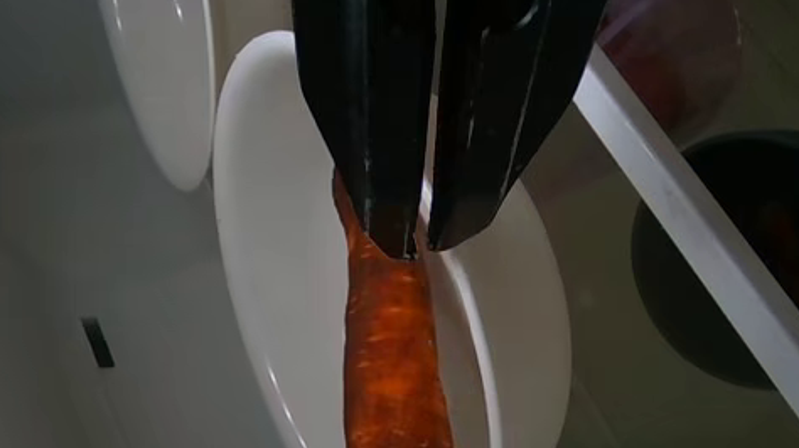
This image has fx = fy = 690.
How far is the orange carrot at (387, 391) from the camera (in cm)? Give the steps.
Actual size ~ 2.0 cm
Edges: (344, 394), (442, 389)
Size in pixels = sqrt((442 - 344)**2 + (394 - 389)**2) = 98 px
Distance from the camera = focal length * actual size / size in pixels = 690 * 2.0 / 98 = 14.1 cm
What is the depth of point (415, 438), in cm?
13.2
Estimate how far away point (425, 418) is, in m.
0.133
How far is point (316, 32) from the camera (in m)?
0.069
